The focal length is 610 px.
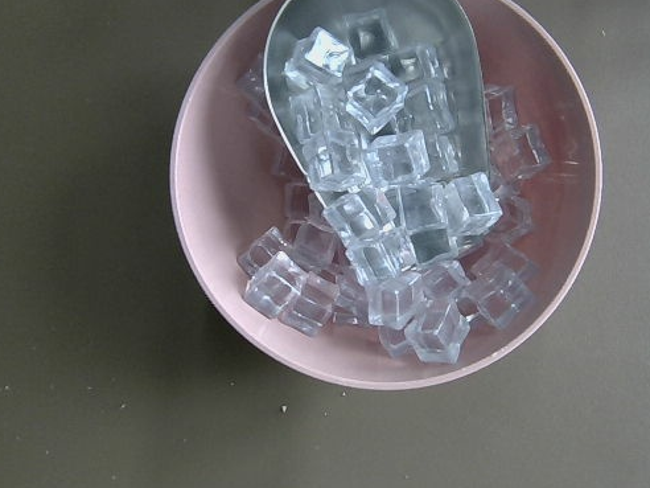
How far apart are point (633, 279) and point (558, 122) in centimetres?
12.4

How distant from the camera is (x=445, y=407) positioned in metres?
0.36

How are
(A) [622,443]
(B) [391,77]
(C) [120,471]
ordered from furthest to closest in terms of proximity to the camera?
(C) [120,471], (A) [622,443], (B) [391,77]

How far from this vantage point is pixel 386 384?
0.894 ft

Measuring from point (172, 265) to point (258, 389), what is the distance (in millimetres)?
93

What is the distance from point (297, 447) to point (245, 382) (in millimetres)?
50

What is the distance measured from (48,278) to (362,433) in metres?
0.21

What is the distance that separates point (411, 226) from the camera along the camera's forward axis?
285 millimetres

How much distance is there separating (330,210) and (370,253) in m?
0.03

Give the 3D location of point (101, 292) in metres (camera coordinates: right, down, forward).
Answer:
(-0.137, 0.030, 0.385)

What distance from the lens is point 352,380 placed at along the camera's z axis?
10.80 inches

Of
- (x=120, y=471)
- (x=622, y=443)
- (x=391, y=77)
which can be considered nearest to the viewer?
(x=391, y=77)

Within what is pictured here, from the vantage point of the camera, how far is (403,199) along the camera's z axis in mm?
283

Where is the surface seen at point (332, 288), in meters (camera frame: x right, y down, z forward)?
(0.004, 0.023, 0.317)

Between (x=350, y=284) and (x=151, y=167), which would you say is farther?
(x=151, y=167)

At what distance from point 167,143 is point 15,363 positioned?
16.3cm

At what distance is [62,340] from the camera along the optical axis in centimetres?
38.5

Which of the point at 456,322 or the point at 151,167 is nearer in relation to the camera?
the point at 456,322

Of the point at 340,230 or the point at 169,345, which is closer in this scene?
the point at 340,230

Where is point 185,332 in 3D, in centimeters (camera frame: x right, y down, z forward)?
(-8.5, 5.4, 38.0)

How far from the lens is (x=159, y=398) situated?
0.38m

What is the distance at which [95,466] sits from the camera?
0.38 m

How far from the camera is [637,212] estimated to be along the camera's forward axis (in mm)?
362
